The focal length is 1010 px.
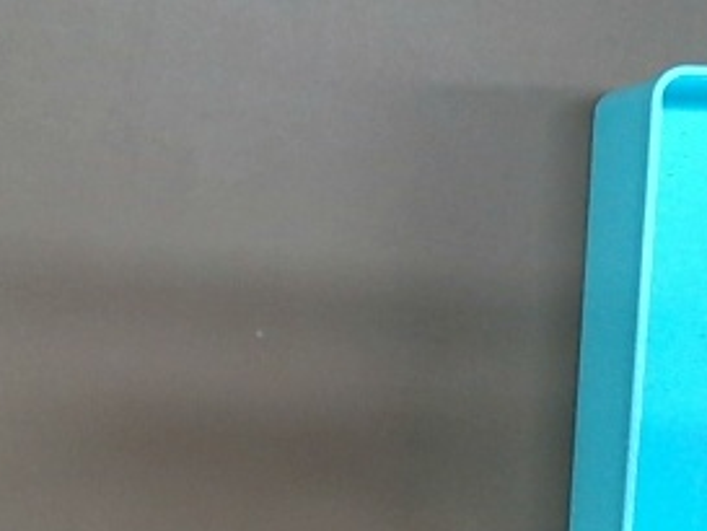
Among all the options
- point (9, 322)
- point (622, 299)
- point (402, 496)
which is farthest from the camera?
point (402, 496)

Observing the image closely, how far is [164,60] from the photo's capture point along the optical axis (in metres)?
0.529

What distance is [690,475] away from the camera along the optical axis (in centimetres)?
59.0

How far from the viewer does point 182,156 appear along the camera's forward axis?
0.537 m

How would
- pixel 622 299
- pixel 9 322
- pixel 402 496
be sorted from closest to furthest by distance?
pixel 622 299 < pixel 9 322 < pixel 402 496

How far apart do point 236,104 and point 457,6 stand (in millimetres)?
129

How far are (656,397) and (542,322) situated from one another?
3.06 inches

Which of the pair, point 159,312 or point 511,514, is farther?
point 511,514

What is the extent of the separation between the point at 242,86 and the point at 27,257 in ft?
0.492

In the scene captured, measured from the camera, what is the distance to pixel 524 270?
1.859ft

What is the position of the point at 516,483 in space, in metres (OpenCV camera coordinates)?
(0.091, 0.124, 0.584)

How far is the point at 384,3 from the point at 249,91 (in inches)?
3.38

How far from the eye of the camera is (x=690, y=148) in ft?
1.851

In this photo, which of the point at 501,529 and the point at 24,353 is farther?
the point at 501,529

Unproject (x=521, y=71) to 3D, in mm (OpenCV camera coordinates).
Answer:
(90, -105, 551)

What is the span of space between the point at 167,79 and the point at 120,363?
15.9 cm

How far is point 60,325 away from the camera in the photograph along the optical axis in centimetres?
54.3

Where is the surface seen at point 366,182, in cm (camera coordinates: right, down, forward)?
(0.6, -4.5, 55.0)

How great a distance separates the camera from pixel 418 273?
1.839ft

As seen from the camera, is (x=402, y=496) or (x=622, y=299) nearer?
(x=622, y=299)

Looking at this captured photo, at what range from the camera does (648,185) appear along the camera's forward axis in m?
0.464

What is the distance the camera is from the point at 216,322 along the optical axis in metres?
0.552

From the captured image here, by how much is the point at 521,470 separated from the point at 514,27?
24.7 centimetres
